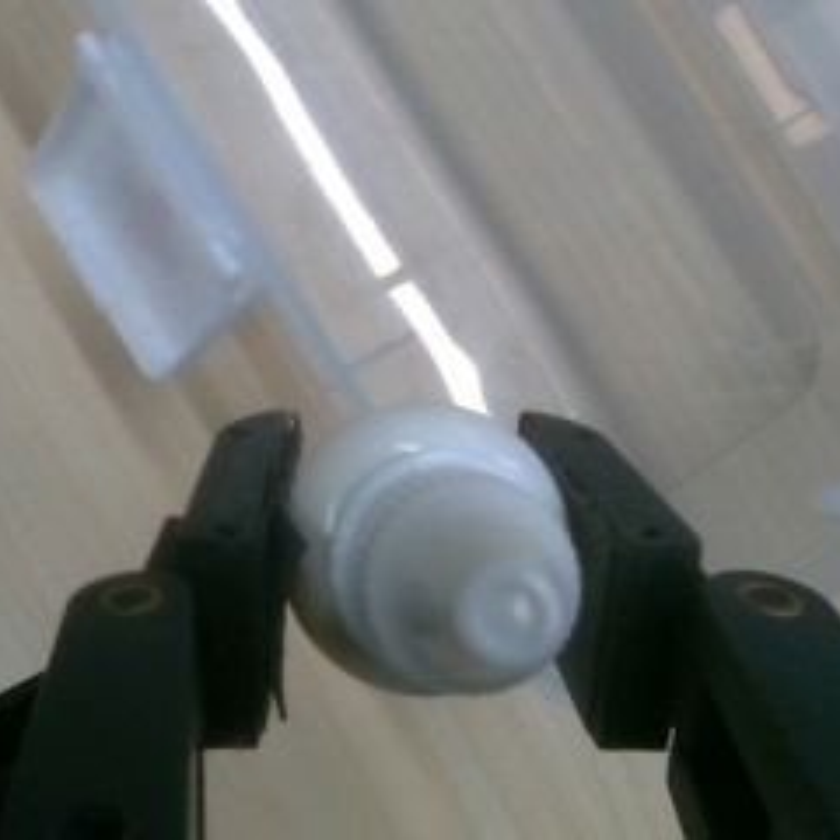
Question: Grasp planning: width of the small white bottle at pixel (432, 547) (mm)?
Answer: Approximately 28 millimeters

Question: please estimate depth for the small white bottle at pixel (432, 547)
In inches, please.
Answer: Approximately 2.9 inches

